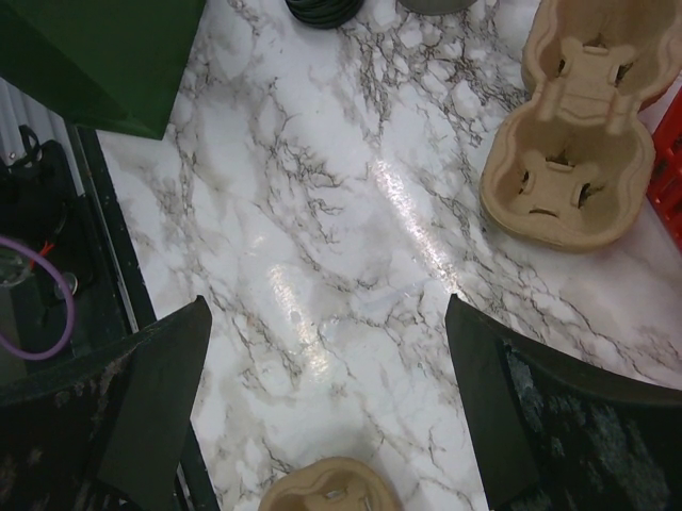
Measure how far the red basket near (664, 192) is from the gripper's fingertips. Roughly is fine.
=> 29 cm
